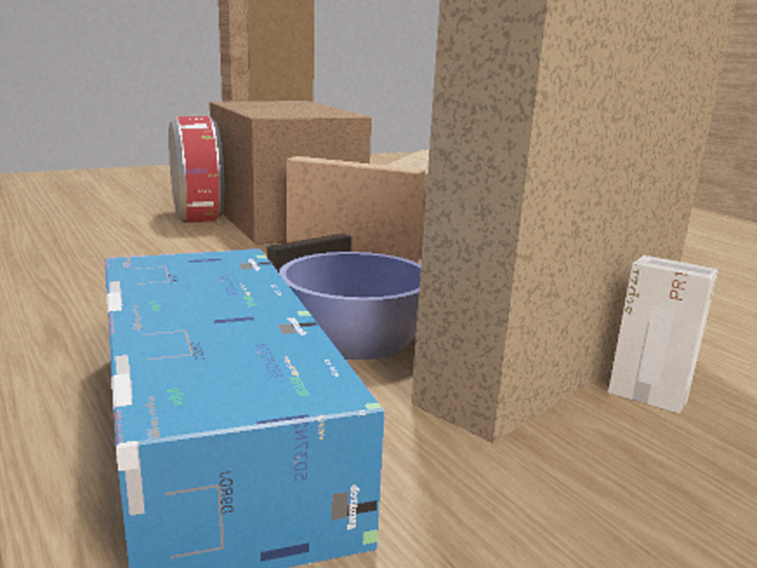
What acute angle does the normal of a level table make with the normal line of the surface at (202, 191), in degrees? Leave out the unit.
76
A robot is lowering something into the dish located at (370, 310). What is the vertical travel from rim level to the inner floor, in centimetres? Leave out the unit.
3
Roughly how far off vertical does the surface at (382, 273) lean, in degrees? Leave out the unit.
6
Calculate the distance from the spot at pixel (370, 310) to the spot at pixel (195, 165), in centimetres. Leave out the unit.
28
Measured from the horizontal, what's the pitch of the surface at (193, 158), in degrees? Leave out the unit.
69
